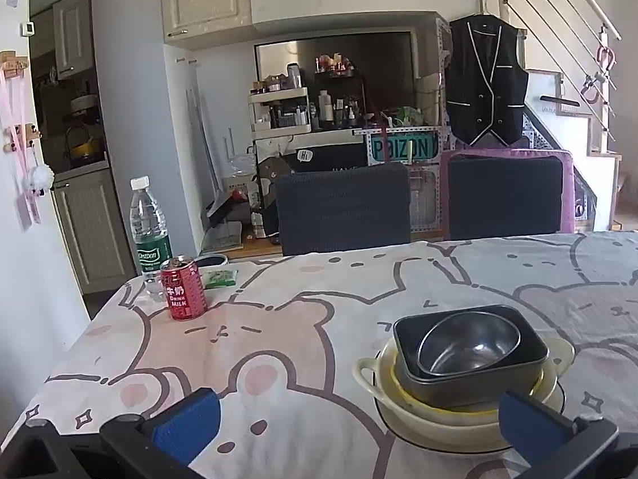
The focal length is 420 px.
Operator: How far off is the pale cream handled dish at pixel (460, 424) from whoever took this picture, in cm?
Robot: Approximately 34.5 cm.
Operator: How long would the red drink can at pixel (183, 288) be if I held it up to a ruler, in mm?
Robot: It's about 105 mm long.
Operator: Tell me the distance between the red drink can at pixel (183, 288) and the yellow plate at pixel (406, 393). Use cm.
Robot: 43.2 cm or so.
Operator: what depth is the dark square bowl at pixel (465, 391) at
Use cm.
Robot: 35.2 cm.
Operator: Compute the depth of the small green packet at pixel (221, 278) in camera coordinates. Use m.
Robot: Maybe 0.795 m.
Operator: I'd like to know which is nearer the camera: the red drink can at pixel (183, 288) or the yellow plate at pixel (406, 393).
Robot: That's the yellow plate.
